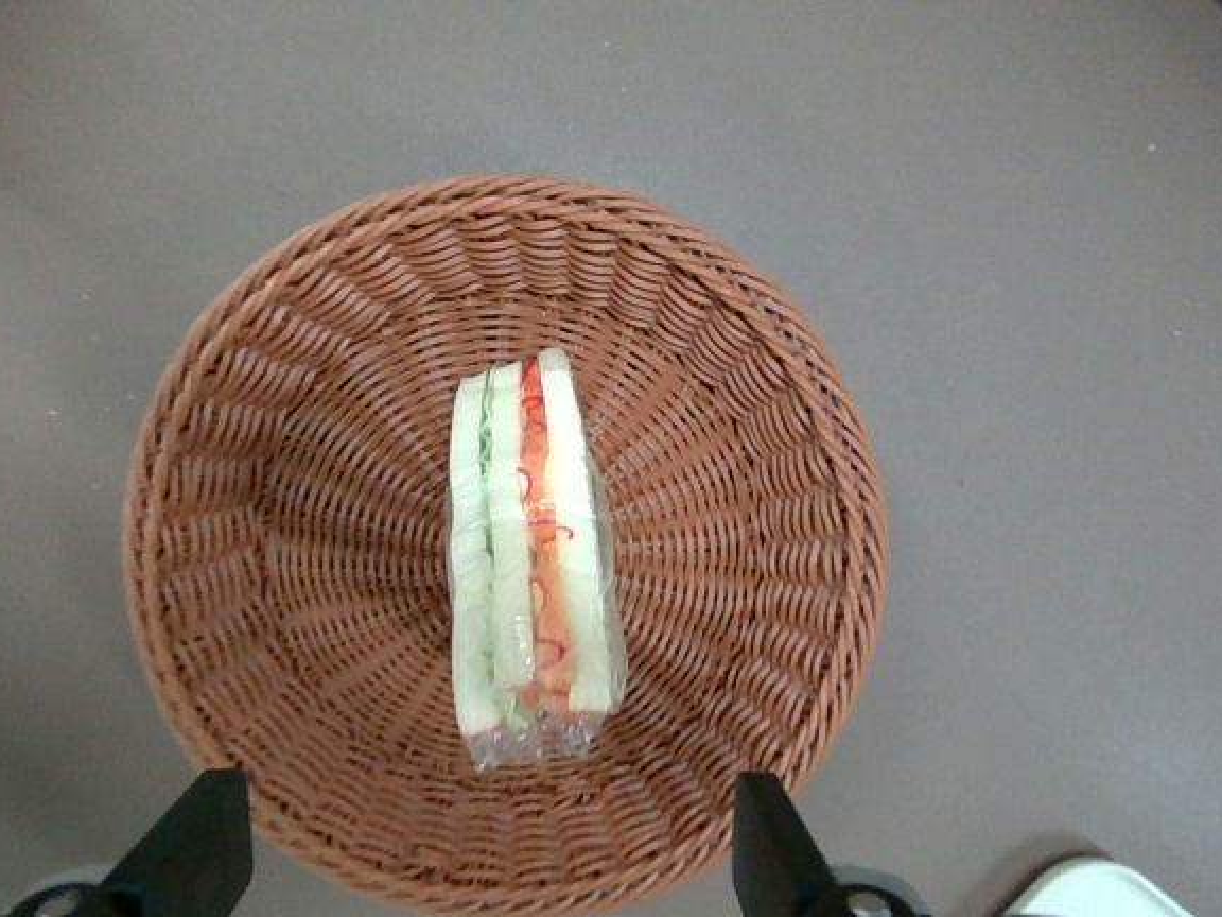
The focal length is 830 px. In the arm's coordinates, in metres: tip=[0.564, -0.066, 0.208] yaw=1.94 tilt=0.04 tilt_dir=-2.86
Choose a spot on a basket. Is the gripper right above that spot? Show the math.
Basket: at (302, 425)
Where the gripper would land: (516, 661)
Error right in the picture: about -0.094 m
Error up in the picture: about 0.070 m
Picture right, in the arm's axes = (cos(yaw), sin(yaw)) = (cos(1.94), sin(1.94)) = (-0.361, 0.933)
Picture up, in the arm's axes = (-sin(yaw), cos(yaw)) = (-0.933, -0.361)
Move = error right * picture right + error up * picture up = -0.094 * (-0.361, 0.933) + 0.070 * (-0.933, -0.361) = (-0.031, -0.113) m
Goal = tip + move = (0.564, -0.066) + (-0.031, -0.113) = (0.533, -0.179) m
Length of the move = sqrt((-0.031)^2 + (-0.113)^2) = 0.117 m
Lined up (within 0.02 m)? 0.117 >= 0.02, so no
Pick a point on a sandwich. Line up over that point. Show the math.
Sandwich: at (535, 561)
Where the gripper would land: (516, 661)
Error right in the picture: about 0.006 m
Error up in the picture: about 0.026 m
Picture right, in the arm's axes = (cos(yaw), sin(yaw)) = (cos(1.94), sin(1.94)) = (-0.361, 0.933)
Picture up, in the arm's axes = (-sin(yaw), cos(yaw)) = (-0.933, -0.361)
Move = error right * picture right + error up * picture up = 0.006 * (-0.361, 0.933) + 0.026 * (-0.933, -0.361) = (-0.026, -0.004) m
Goal = tip + move = (0.564, -0.066) + (-0.026, -0.004) = (0.538, -0.070) m
Length of the move = sqrt((-0.026)^2 + (-0.004)^2) = 0.026 m
Lined up before the move (within 0.02 m)? 0.026 >= 0.02, so no
